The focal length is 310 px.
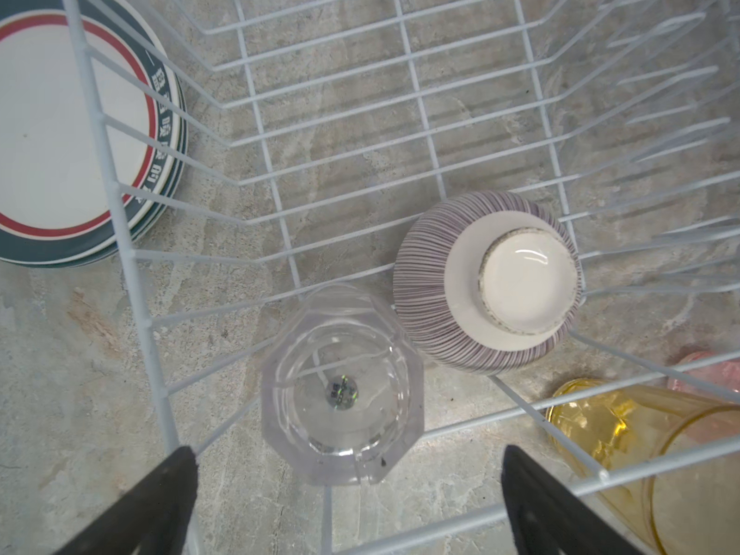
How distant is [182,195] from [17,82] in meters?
0.12

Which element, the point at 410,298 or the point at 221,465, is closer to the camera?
the point at 410,298

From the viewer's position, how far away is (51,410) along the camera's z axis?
21.1 cm

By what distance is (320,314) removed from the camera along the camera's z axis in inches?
4.77

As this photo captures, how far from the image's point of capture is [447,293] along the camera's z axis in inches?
6.69

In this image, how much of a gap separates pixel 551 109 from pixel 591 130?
0.03m

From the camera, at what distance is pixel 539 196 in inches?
9.77

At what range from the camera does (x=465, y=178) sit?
24.4 centimetres

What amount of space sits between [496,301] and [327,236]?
0.13m

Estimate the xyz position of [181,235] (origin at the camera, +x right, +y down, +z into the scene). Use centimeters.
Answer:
(-14.2, -2.9, 22.4)

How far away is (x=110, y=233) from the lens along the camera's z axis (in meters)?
0.19

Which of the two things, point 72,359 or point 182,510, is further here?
point 72,359

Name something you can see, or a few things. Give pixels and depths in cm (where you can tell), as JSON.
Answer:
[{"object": "upturned bowl", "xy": [485, 281], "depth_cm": 15.4}, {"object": "clear tumbler", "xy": [340, 384]}]

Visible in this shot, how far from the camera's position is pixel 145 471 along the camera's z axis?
215 millimetres

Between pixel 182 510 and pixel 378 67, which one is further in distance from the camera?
pixel 378 67

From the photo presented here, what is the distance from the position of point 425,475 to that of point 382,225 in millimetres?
178

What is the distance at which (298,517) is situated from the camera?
22.4cm

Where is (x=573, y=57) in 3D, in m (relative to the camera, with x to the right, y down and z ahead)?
(0.155, -0.157, 0.254)
